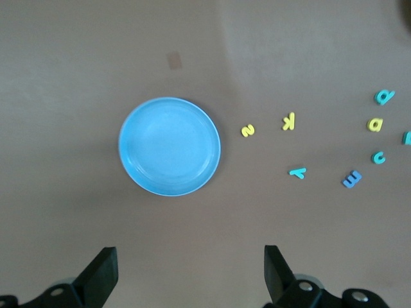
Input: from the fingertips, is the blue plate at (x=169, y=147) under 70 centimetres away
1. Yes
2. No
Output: 1
